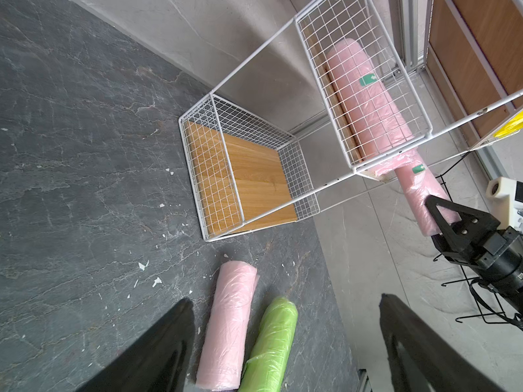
- Is a 20 centimetres forward movement of the gripper going to undershoot the pink roll @ column 225, row 339 with the fingertips? Write 1 for yes and 0 for no.
- 0
- Answer right or left: where is the green roll @ column 264, row 373 relative to the teal sticker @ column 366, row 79 in the photo?
- left
- With the teal sticker as the fixed target, is the pink roll @ column 225, row 339 moved down or up in the image?
- up
